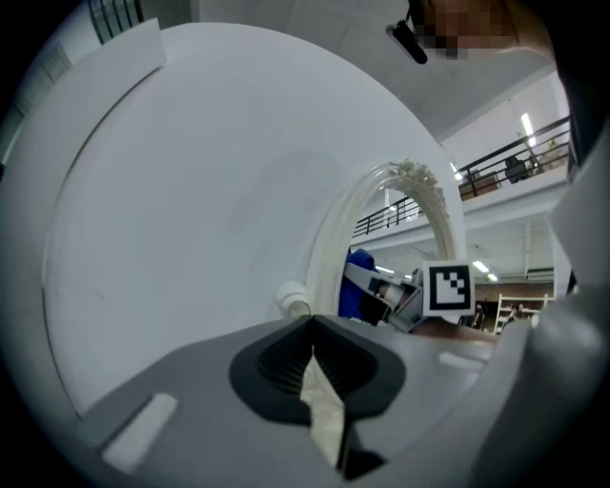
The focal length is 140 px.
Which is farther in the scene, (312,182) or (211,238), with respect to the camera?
(312,182)

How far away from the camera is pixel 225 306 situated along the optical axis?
0.216m

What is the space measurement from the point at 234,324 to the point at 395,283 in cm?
26.0

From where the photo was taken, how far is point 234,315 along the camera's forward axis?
0.711 feet

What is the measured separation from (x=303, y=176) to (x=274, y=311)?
0.267 meters

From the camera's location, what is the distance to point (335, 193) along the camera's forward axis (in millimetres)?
297

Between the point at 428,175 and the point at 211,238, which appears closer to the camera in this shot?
the point at 211,238

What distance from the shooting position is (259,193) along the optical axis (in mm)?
258

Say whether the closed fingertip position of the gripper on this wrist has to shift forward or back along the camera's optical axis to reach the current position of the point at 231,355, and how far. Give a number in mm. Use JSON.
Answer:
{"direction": "back", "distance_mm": 59}

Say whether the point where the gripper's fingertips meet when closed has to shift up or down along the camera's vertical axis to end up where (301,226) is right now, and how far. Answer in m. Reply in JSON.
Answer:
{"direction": "up", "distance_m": 0.089}

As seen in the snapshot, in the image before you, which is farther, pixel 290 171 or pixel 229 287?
pixel 290 171

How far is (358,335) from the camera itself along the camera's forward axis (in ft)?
0.233

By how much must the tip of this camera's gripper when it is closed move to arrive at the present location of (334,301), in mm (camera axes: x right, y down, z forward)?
(34, 42, 121)

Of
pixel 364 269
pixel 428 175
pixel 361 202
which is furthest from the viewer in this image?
pixel 428 175

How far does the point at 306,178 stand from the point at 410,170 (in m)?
0.293

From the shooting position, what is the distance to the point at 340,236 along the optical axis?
0.802 ft

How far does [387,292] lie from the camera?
6.93 inches

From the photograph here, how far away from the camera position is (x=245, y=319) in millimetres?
220

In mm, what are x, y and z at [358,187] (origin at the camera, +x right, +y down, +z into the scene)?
(101, -117, 271)

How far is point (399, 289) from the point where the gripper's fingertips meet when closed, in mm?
126

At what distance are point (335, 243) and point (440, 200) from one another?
0.428 m

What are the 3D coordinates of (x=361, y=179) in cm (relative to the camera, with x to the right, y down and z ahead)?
(11.1, -13.8, 27.8)

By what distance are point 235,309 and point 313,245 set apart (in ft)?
0.589

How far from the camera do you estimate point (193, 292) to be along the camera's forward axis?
0.678 feet

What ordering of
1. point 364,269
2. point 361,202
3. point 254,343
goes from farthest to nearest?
point 361,202, point 364,269, point 254,343

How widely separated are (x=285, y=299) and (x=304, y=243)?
0.107 m

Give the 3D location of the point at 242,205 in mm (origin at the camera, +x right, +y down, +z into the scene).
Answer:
(-123, -74, 248)
